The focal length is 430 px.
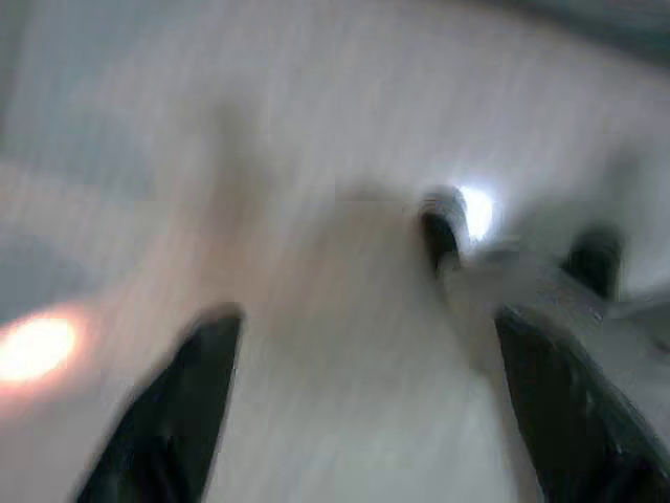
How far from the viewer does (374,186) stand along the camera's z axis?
603 millimetres

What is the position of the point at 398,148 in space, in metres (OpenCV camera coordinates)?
(0.086, -0.146, 0.592)

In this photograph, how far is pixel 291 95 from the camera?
594 millimetres

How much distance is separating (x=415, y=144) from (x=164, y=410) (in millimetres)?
566

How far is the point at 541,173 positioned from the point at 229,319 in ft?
1.938

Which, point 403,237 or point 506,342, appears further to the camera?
point 403,237

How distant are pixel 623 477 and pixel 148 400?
0.243 ft

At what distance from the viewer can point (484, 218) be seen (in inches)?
23.36

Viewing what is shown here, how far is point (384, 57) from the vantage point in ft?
1.900

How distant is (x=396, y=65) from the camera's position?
580 millimetres

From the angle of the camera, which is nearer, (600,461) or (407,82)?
(600,461)

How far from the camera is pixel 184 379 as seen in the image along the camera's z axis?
2.95 inches

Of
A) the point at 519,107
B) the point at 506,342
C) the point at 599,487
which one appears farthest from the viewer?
the point at 519,107

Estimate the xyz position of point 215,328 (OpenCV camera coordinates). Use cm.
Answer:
(-2.5, 1.6, 8.9)

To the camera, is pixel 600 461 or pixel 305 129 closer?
pixel 600 461

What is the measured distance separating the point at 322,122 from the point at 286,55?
104 millimetres

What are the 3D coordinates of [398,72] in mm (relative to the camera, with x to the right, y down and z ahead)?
(85, -247, 580)

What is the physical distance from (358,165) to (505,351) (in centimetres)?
52.7

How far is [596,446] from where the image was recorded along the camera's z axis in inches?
2.68

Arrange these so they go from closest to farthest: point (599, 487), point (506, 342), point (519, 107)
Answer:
1. point (599, 487)
2. point (506, 342)
3. point (519, 107)

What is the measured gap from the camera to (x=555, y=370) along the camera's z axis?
0.081 m

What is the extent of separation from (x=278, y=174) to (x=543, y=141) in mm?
372

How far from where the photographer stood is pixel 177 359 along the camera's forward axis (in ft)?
0.243
